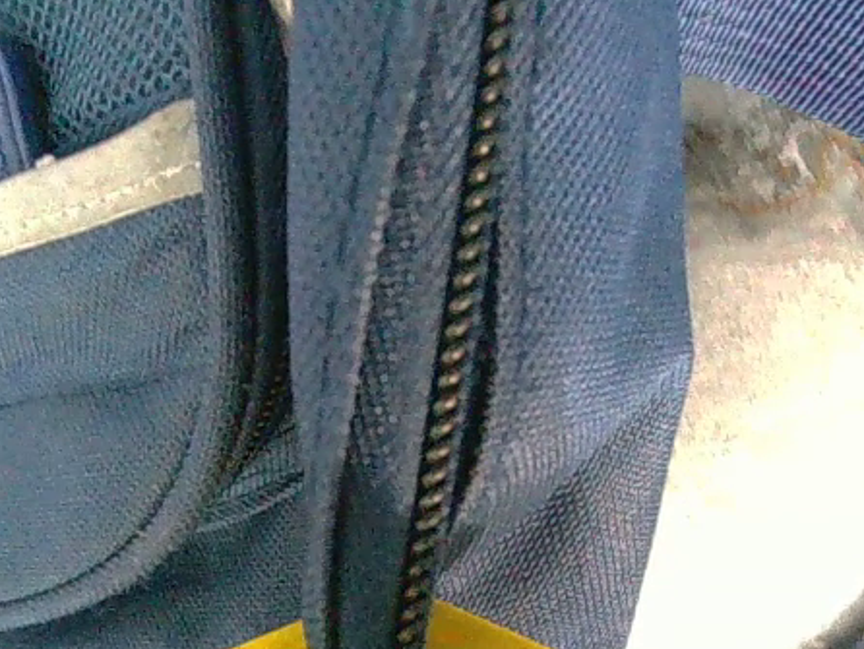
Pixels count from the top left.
If a person has spotted the zipper at pixel column 444, row 448, is looking rightward in the picture the right advice for finding the strap at pixel column 801, row 14? yes
Does nudging the zipper at pixel column 444, row 448 on its left side, as the camera sees it, move it closer or farther, relative to the strap at pixel column 801, row 14? closer
Suppose both were swapped for identical balls at the same spots. Which ball would appear tinier, the strap at pixel column 801, row 14 or the zipper at pixel column 444, row 448? the strap
